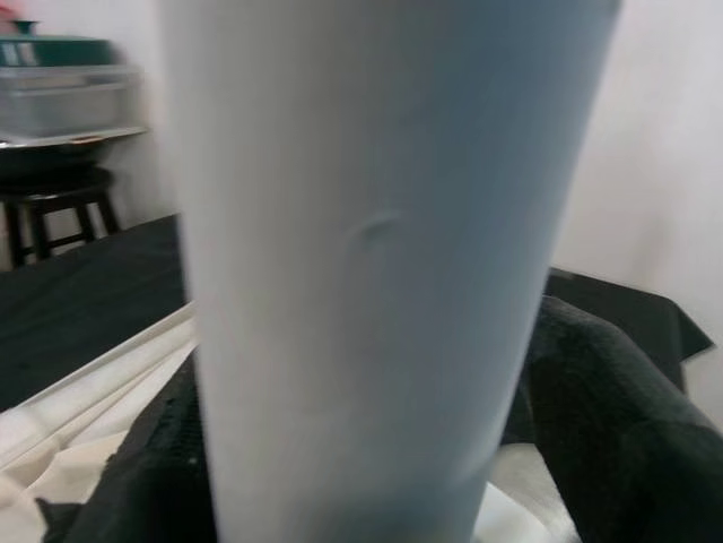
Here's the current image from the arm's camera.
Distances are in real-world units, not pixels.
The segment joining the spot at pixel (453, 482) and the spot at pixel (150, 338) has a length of 46.8 cm.
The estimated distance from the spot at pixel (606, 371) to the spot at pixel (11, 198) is 115.4 cm.
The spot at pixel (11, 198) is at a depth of 92.6 cm.
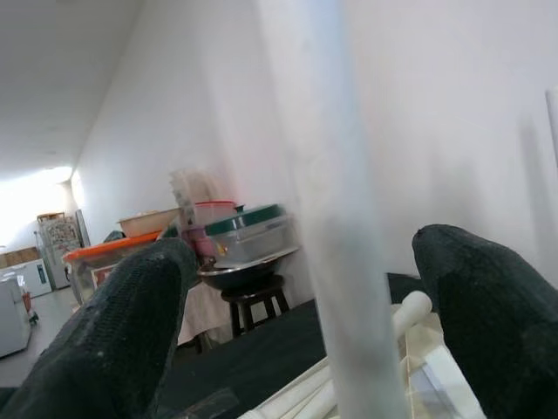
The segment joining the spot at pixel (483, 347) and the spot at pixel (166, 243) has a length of 7.5 cm.
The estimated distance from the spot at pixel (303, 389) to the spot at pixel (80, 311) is 53.5 cm.
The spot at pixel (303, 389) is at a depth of 53.6 cm.
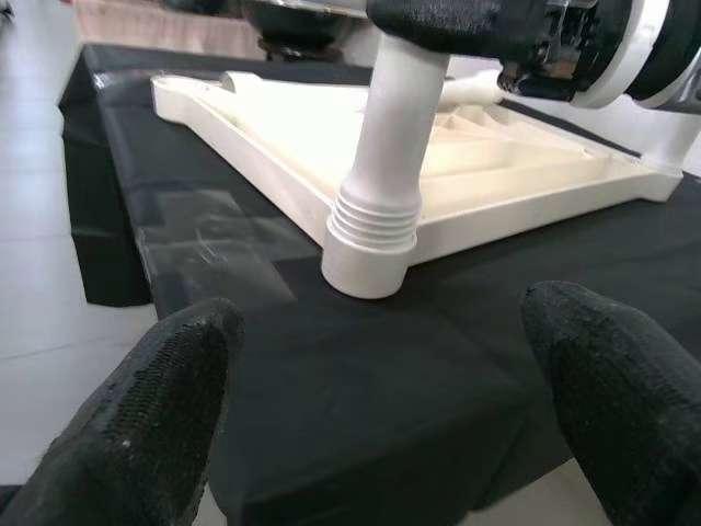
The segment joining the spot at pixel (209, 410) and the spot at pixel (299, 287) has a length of 19.3 cm.
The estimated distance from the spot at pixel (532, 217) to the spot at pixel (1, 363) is 108.6 cm.
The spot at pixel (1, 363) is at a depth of 94.1 cm.
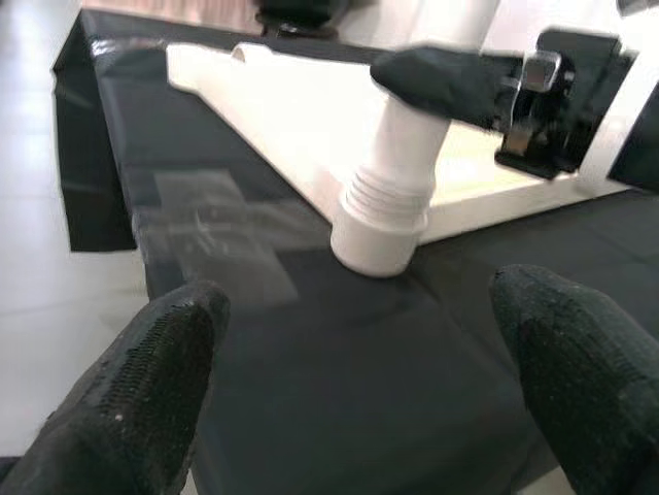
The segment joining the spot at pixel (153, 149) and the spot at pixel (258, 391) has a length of 23.9 cm.
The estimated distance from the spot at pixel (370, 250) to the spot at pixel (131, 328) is 18.4 cm.
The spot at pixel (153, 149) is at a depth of 33.5 cm.
